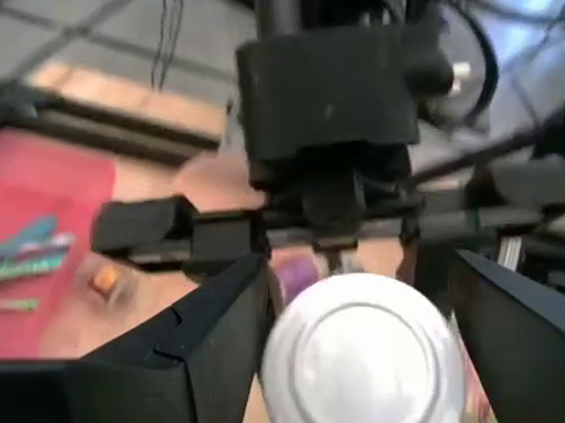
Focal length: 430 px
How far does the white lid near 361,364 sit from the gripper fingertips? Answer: Something like 0.026 metres.
